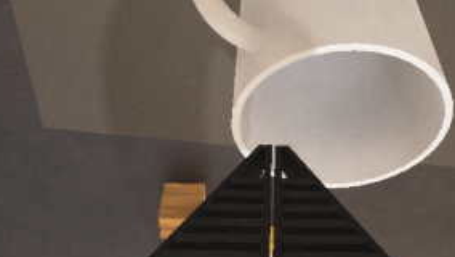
nearer jaws the cube vs the mug:
the mug
point (148,219) side relative to gripper (left/right):
left
point (148,219) along-axis offset from the gripper tips:
163 millimeters
